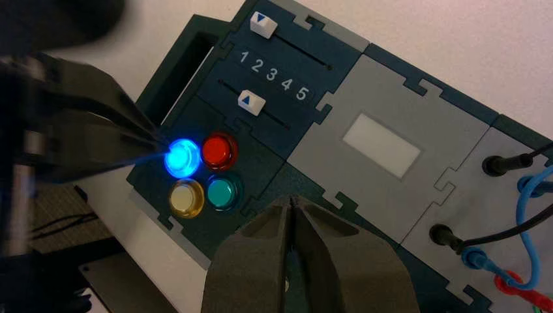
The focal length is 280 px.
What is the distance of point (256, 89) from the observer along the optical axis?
22.1cm

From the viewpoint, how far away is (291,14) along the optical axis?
0.720 feet

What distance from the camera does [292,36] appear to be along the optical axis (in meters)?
0.22

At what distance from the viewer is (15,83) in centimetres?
11.5

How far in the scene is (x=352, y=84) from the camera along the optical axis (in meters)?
0.20

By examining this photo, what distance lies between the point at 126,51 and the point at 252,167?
11.21 inches

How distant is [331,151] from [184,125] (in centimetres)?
12.4

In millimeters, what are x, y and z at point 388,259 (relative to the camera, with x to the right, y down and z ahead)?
(31, 27, 73)

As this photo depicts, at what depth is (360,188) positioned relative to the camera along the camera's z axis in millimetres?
196

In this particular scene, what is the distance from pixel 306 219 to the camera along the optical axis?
0.335ft

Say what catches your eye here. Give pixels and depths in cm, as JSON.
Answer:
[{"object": "blue button", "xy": [181, 157], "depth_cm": 22.6}]

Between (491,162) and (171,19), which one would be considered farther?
(171,19)

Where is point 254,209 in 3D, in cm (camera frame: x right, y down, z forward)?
(-1.4, 4.0, 21.4)

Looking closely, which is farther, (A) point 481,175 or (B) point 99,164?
(A) point 481,175

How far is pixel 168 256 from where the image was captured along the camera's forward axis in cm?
32.2

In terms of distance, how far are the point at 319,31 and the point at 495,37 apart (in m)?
0.15

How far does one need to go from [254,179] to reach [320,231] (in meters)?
0.13
